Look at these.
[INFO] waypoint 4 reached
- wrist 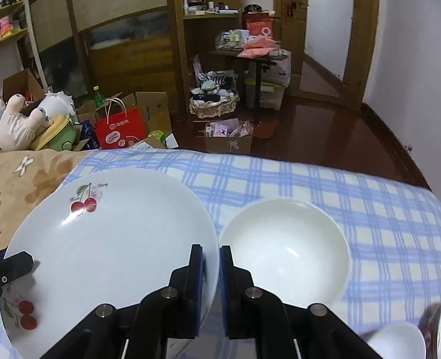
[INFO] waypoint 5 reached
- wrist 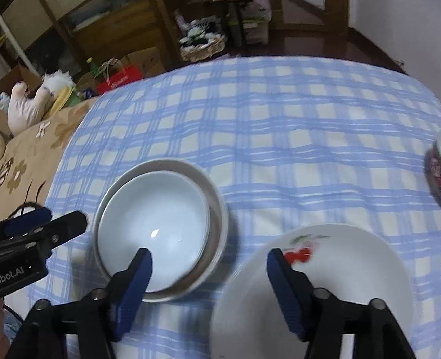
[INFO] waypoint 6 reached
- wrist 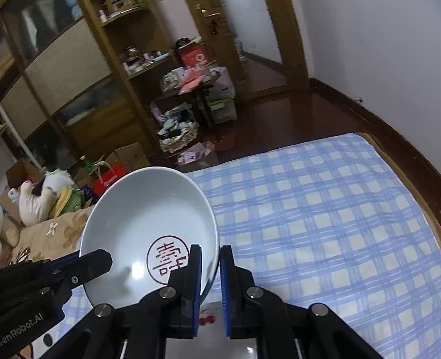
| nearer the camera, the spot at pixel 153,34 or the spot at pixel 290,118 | the spot at pixel 153,34 |
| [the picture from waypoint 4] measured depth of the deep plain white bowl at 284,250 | 22.7 centimetres |
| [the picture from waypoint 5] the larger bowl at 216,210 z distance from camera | 17.0 centimetres |
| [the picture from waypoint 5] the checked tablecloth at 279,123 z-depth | 27.7 centimetres |
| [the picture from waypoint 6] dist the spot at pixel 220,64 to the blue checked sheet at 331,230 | 181.1 centimetres |
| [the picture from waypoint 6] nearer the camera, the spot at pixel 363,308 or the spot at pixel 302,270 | the spot at pixel 363,308 |
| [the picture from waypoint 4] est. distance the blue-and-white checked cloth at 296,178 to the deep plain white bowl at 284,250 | 13.9 centimetres |
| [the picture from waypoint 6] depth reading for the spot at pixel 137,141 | 149.7 centimetres |
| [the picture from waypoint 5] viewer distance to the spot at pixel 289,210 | 20.8 centimetres |
